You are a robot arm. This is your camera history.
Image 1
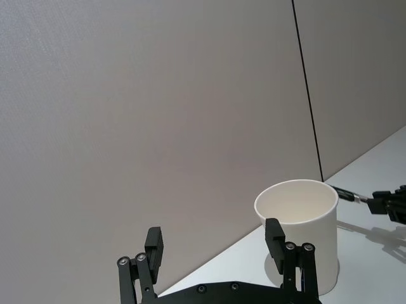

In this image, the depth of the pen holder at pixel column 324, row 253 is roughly 25.7 centimeters.
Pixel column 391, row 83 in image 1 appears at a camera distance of 56.8 centimeters.
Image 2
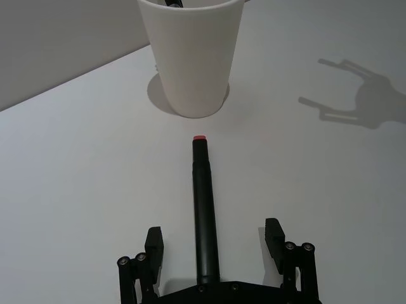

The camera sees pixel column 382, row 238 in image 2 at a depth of 18.9 centimeters.
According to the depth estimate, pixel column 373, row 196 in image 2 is 21.0 centimeters from the camera.
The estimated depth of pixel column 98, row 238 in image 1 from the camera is 30.8 centimeters.
